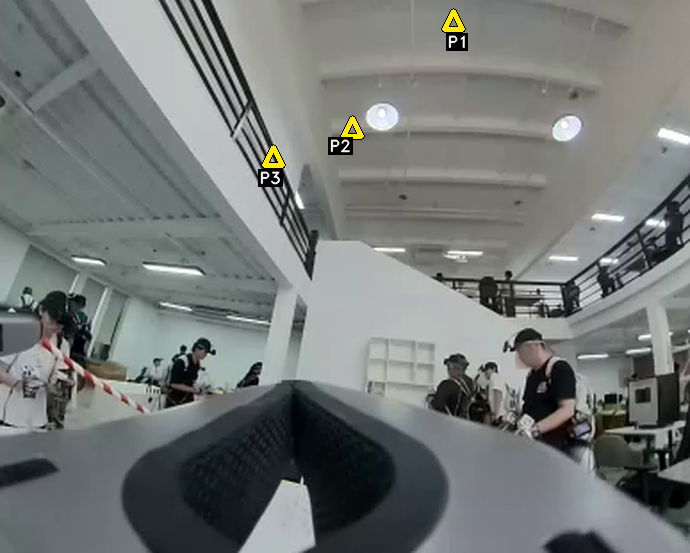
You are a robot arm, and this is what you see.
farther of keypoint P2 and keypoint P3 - Keypoint P2.
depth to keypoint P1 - 3.5 metres.
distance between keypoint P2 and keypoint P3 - 3.3 metres.
